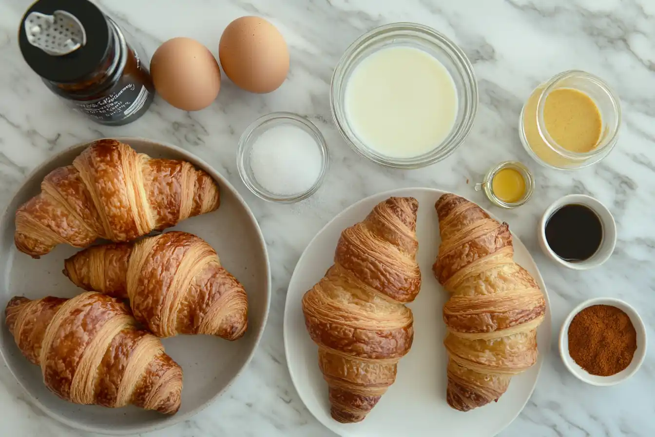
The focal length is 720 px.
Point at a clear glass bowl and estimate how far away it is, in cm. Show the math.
Pixel: (431, 48)
Opposite edges: (337, 65), (477, 109)
Size in the image = √((477 - 337)² + (109 - 65)²) = 147 px
Physical size ≈ 10.1 cm
Depth = focal length × physical size / size in the image = 720 × 10.1 / 147 = 49.5 cm
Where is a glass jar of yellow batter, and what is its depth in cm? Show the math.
Pixel: (569, 121)
Opposite edges: (528, 151), (611, 91)
Size in the image = √((611 - 528)² + (151 - 91)²) = 102 px
Physical size ≈ 7.2 cm
Depth = focal length × physical size / size in the image = 720 × 7.2 / 102 = 50.8 cm
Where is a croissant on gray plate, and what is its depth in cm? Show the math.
Pixel: (112, 198)
Opposite edges: (15, 220), (212, 179)
Size in the image = √((212 - 15)² + (220 - 179)²) = 201 px
Physical size ≈ 12.8 cm
Depth = focal length × physical size / size in the image = 720 × 12.8 / 201 = 45.9 cm
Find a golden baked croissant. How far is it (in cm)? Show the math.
Pixel: (365, 307)
Opposite edges: (340, 421), (391, 197)
Size in the image = √((391 - 340)² + (421 - 197)²) = 230 px
Physical size ≈ 15.0 cm
Depth = focal length × physical size / size in the image = 720 × 15.0 / 230 = 47.0 cm
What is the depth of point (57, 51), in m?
0.403
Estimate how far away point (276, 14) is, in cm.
51.4
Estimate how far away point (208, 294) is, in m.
0.467
